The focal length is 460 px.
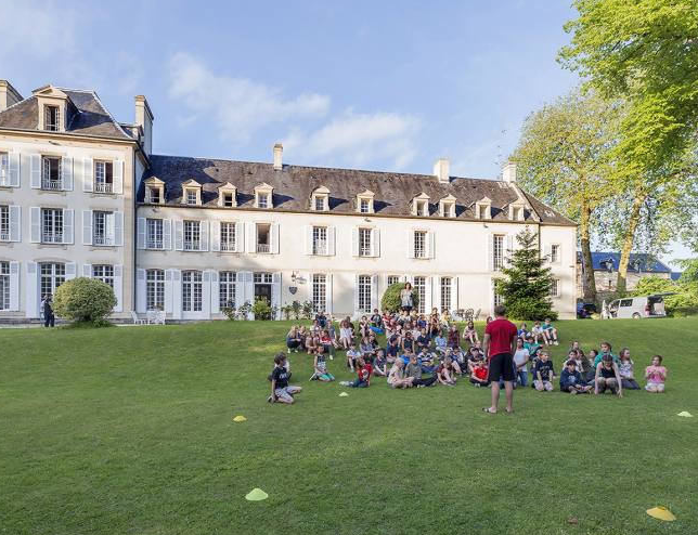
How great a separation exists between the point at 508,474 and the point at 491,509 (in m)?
0.89

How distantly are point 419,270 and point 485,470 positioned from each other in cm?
2545

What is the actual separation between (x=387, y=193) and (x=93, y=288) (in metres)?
19.3

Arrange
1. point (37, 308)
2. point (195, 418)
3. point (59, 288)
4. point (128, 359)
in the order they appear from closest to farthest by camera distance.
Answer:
point (195, 418), point (128, 359), point (59, 288), point (37, 308)

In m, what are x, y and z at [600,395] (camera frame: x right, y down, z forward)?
(5.24, 2.67, 9.51)

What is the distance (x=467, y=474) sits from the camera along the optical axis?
14.8 ft

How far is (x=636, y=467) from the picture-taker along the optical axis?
4710 millimetres

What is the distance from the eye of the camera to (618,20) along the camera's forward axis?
17138 millimetres

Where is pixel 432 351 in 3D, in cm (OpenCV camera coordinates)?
(274, 274, 1494)

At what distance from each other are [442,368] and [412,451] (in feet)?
20.6

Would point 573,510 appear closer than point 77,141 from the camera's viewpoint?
Yes

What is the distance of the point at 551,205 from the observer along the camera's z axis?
3483 centimetres

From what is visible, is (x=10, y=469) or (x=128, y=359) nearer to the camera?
(x=10, y=469)

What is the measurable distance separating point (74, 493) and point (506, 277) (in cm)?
2901

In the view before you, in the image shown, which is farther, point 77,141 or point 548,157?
point 548,157

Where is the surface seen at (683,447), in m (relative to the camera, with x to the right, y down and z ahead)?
(3.96, 2.14, 5.41)

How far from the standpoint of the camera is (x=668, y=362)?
15.0 metres

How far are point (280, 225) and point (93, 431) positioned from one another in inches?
873

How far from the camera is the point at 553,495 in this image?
4.00 meters

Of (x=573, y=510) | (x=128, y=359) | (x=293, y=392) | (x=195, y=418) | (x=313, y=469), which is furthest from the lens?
(x=128, y=359)

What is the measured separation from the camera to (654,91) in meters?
18.6

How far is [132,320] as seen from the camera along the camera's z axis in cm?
2449

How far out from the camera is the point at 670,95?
57.7 ft
